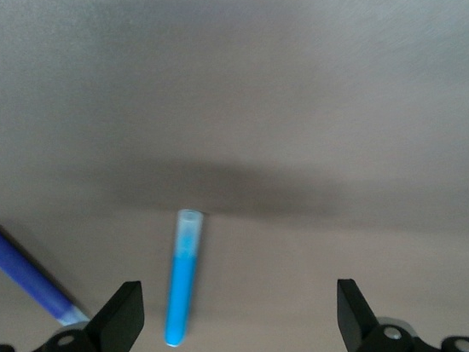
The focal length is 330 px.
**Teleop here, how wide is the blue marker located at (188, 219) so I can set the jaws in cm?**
1.6 cm

